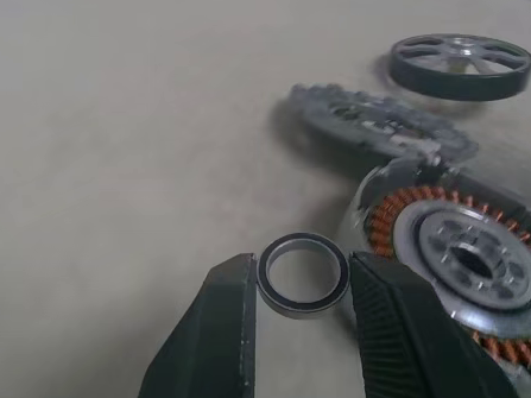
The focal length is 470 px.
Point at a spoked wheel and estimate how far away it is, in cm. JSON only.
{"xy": [449, 67], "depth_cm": 22.0}
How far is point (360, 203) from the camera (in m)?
0.130
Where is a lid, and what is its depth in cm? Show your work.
Pixel: (436, 136)
Edge pixels: (289, 98), (476, 151)
Apparent span = sqrt((476 - 289)^2 + (151 - 98)^2) = 194 px
True span: about 7.2 cm
Distance = focal length * true span / apparent span = 470 * 7.2 / 194 = 17.4 cm
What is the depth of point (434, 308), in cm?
6.9
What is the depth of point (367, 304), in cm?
8.6
